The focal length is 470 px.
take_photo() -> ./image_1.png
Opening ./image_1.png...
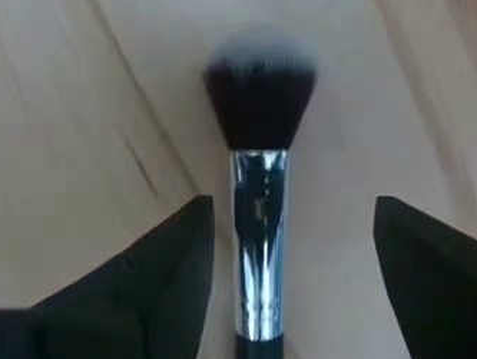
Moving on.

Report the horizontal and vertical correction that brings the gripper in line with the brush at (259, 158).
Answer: 0.8 centimetres left and 1.0 centimetres up.
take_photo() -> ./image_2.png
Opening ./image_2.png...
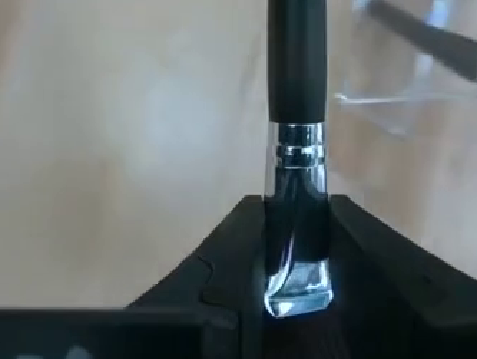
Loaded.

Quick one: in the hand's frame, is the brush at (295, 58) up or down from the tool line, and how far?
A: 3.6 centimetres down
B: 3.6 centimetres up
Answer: B
